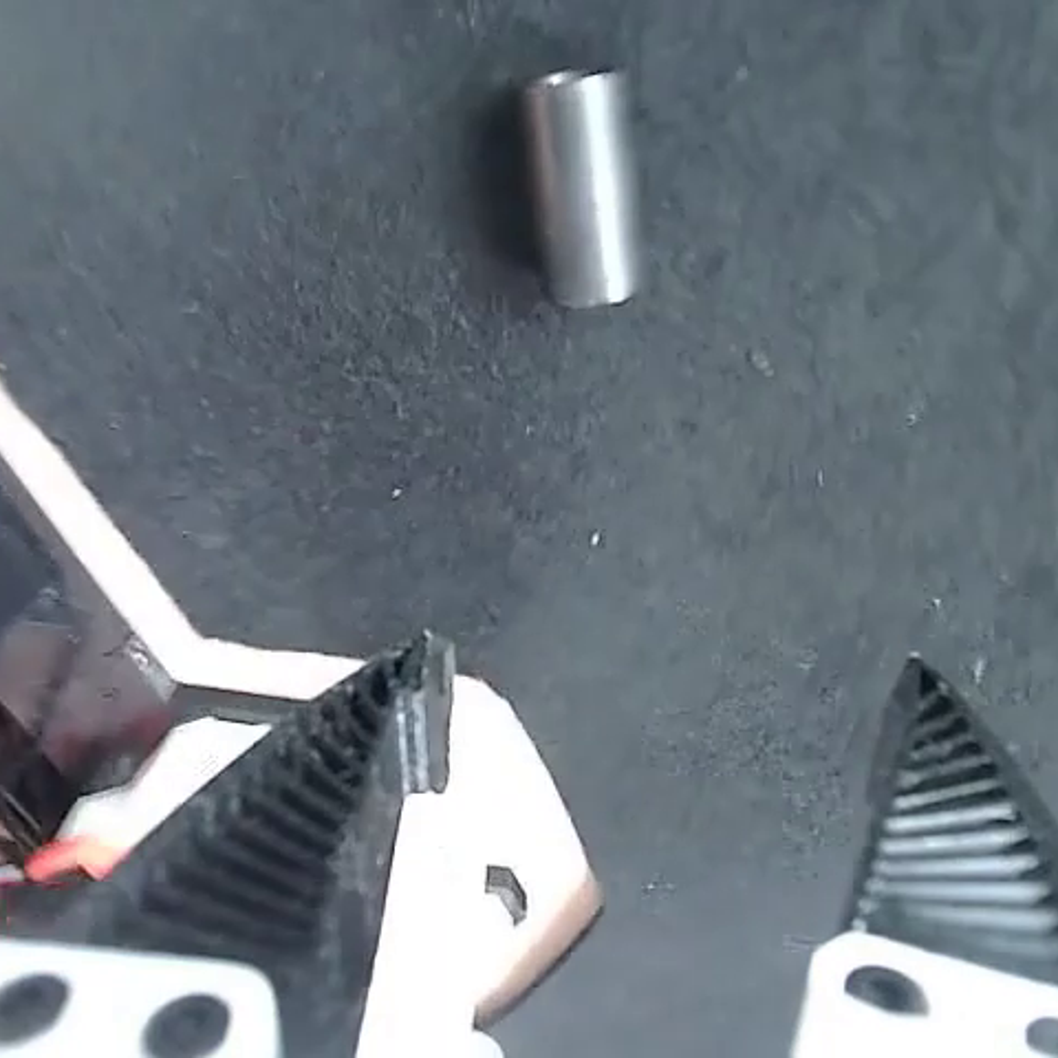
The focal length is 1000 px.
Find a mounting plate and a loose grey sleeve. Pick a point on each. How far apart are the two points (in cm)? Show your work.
Mounting plate: pixel (38, 519), depth ~ 20.8 cm
Loose grey sleeve: pixel (583, 186), depth ~ 16.7 cm
Difference across the image ~ 12.2 cm
Depth difference = 20.8 - 16.7 = 4.1 cm
Distance = sqrt(difference across the image**2 + depth difference**2) = sqrt(12.2**2 + 4.1**2) = 12.9 cm
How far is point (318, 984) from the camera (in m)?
0.084
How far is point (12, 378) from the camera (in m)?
0.194
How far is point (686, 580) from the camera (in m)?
0.208
